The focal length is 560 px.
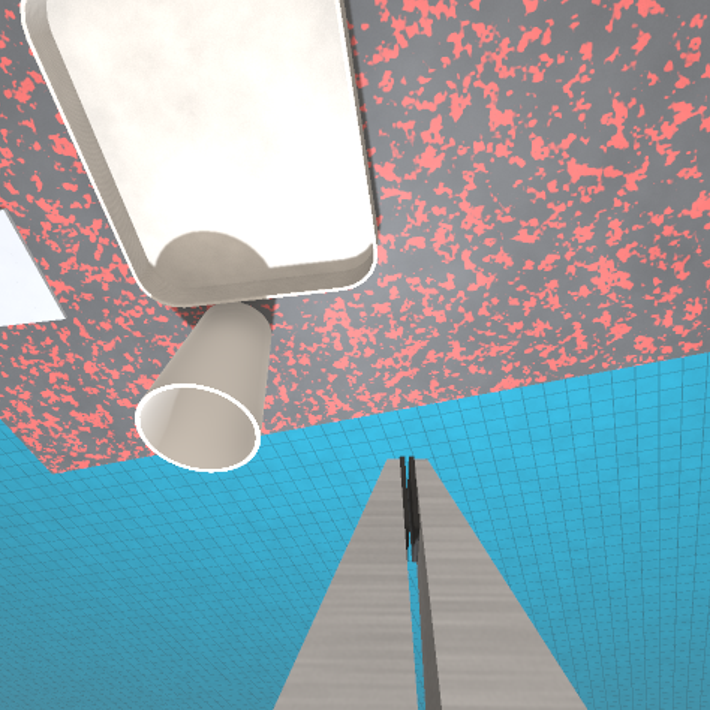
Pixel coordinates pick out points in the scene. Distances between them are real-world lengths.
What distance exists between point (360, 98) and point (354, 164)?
0.132 ft

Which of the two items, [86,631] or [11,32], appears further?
[86,631]

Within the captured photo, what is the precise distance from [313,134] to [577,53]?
0.161 meters

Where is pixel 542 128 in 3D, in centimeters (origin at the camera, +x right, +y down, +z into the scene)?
(11.7, -14.1, 34.2)

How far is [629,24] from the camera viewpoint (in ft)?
1.000

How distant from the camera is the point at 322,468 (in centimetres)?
148.7

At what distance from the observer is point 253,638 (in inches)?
83.02

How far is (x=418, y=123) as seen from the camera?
1.129 ft

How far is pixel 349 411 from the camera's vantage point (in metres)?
0.504

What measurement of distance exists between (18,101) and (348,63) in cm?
21.6

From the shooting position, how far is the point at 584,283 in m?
0.409

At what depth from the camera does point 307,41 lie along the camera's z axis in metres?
0.316

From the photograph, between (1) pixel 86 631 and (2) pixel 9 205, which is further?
(1) pixel 86 631

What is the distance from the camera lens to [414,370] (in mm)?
470

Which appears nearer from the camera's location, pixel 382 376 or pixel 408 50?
pixel 408 50

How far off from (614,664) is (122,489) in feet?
5.980

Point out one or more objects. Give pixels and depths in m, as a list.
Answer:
- tray [214,113]: 0.344 m
- cup [202,415]: 0.421 m

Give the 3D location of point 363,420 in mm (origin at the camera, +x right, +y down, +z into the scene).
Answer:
(20, 158, 1368)
